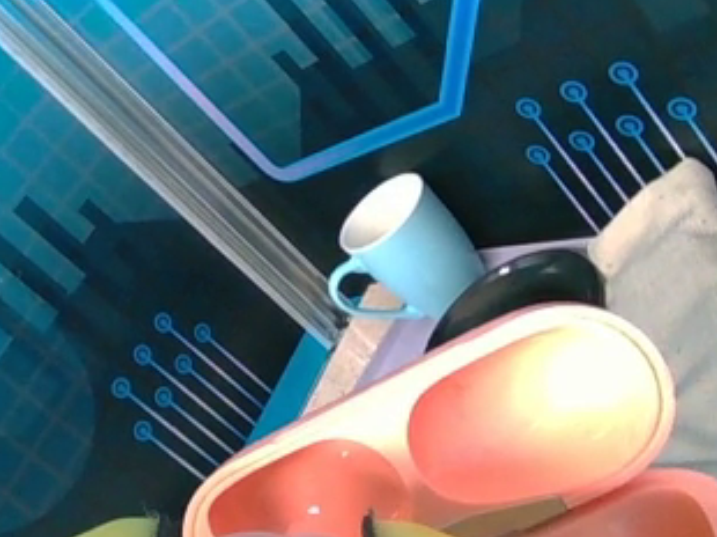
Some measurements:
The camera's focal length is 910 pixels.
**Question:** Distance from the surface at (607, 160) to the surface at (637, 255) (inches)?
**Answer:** 3.0 in or so.

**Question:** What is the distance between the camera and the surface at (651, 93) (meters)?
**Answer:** The camera is 0.594 m from the surface at (651, 93).

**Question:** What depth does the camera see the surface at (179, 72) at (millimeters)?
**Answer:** About 767 mm.

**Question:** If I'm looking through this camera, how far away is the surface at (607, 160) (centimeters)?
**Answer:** About 65.1 cm from the camera.

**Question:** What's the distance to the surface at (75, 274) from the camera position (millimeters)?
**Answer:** That's 775 mm.

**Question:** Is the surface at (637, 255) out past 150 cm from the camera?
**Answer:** no

